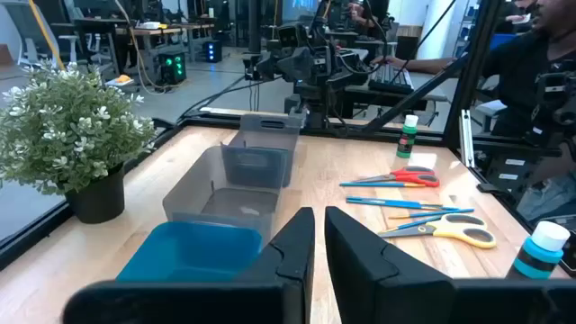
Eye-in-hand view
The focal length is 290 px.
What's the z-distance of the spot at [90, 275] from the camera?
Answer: 13.7 in
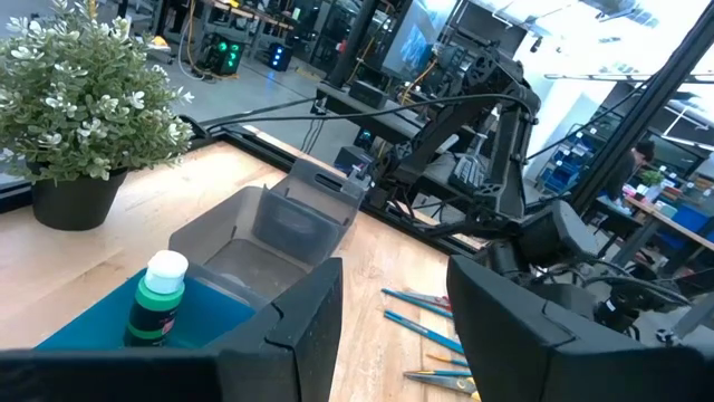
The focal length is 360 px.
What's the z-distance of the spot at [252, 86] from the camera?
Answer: 172.9 in
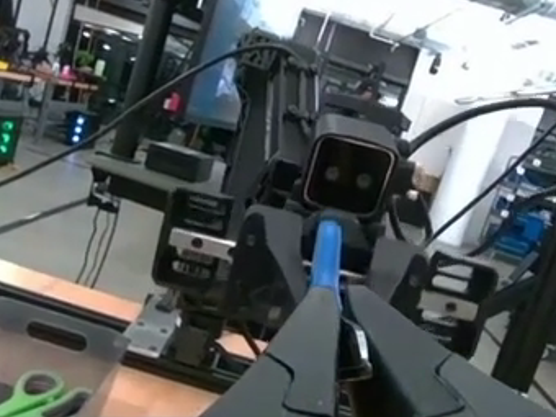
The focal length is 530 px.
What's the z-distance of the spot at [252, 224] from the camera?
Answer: 10.5 in
